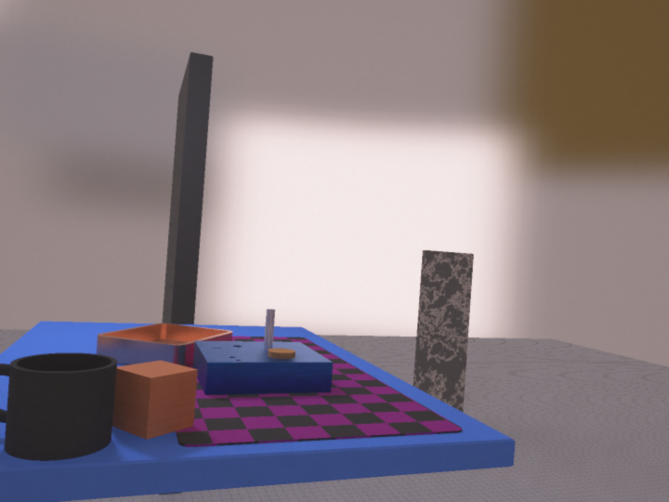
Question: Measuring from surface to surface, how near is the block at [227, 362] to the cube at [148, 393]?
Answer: 83mm.

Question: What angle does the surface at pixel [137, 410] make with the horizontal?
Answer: 90 degrees.

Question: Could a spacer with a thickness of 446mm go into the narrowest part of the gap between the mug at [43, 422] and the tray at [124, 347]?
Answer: No.

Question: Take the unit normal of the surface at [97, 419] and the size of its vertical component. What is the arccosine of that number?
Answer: 90 degrees.

